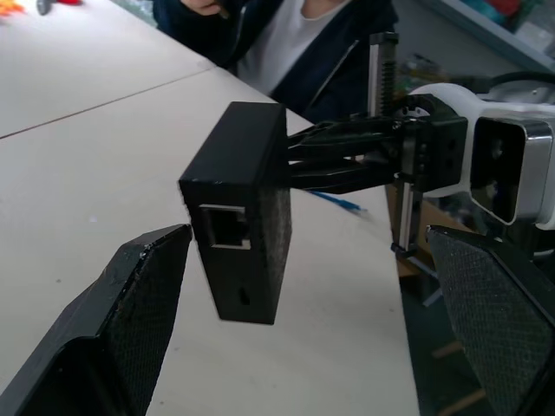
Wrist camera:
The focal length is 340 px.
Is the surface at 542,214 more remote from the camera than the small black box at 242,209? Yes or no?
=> yes
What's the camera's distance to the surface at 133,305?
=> about 0.067 m
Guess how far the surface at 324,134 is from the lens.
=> about 0.166 m
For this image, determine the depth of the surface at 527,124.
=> about 0.127 m
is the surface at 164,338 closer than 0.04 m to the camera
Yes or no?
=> no
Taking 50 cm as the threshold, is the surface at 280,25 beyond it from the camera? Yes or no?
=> yes
